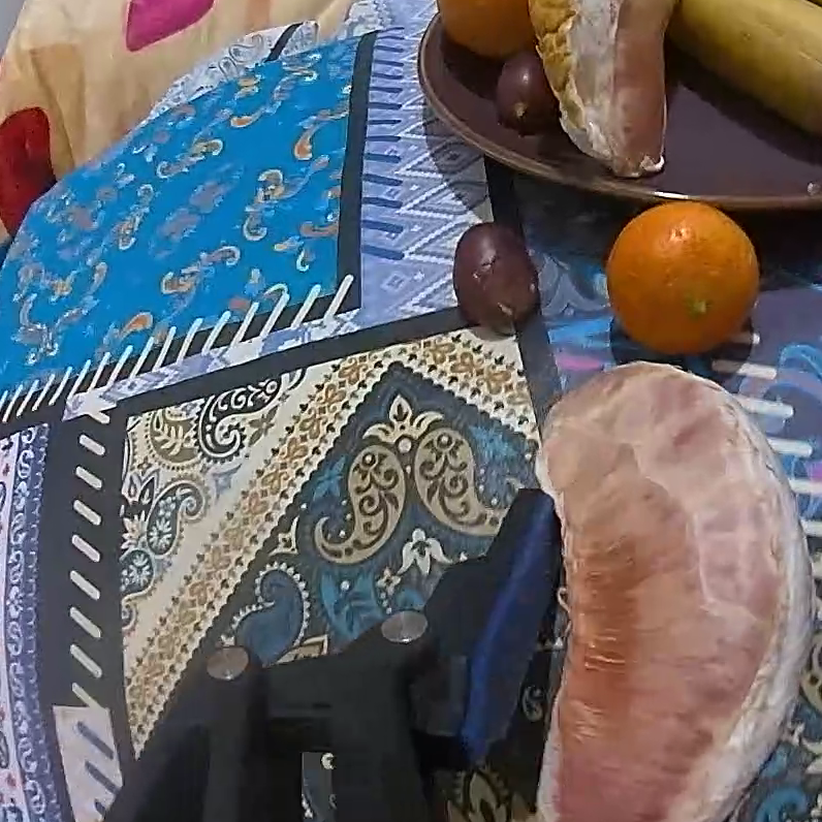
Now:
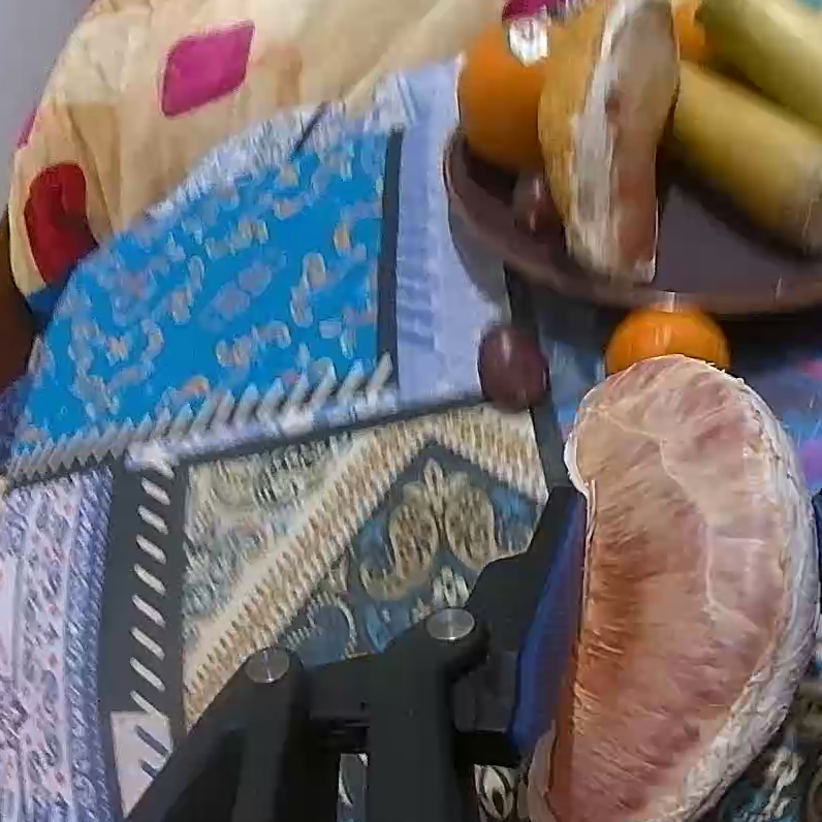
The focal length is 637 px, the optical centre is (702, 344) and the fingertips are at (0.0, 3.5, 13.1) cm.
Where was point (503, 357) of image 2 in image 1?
[483, 268]
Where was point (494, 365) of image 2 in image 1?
[472, 277]
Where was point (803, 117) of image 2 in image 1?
out of view
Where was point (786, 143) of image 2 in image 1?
[814, 28]
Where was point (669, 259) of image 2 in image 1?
[679, 158]
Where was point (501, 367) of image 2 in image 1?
[481, 279]
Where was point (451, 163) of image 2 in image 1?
[427, 56]
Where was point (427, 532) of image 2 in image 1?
[392, 482]
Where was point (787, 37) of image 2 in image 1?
out of view
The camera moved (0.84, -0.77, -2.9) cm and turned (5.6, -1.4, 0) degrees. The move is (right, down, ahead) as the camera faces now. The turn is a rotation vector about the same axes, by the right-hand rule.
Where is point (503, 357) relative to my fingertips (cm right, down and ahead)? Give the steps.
Match in image 1: (483, 268)
Lens distortion: too large to triangulate
Depth by eye ≈ 17.2 cm
Right of the camera ≈ -5.6 cm
Down from the camera ≈ 0.4 cm
From the fingertips = (right, down, depth) − fingertips = (-5.6, 0.4, 17.2) − (0.0, 3.5, 13.1) = (-5.6, -3.1, 4.1) cm
Would closing now pinch that exact spot? no
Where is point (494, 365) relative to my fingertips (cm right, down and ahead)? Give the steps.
Match in image 1: (472, 277)
Lens distortion: too large to triangulate
Depth by eye ≈ 17.2 cm
Right of the camera ≈ -5.8 cm
Down from the camera ≈ 0.6 cm
From the fingertips = (right, down, depth) − fingertips = (-5.8, 0.6, 17.2) − (0.0, 3.5, 13.1) = (-5.8, -2.9, 4.1) cm
Would closing now pinch that exact spot? no
